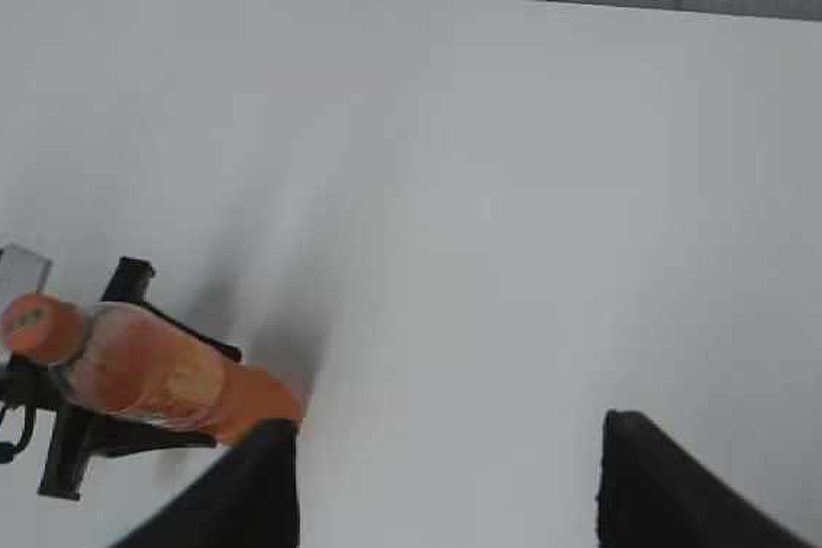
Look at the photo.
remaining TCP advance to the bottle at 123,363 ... 9.2 inches
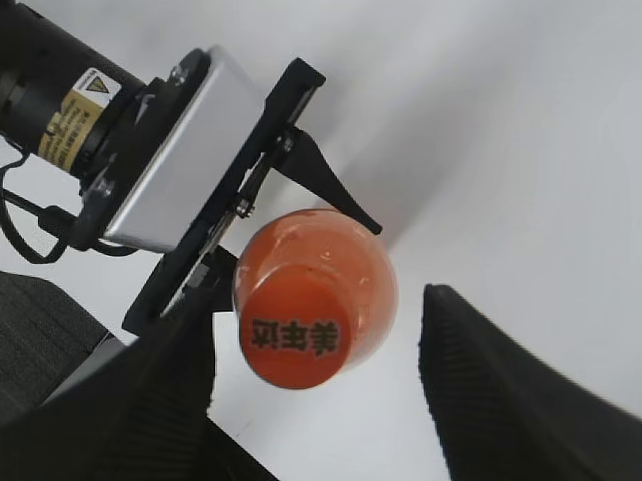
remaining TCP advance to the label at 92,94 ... 4.5 inches
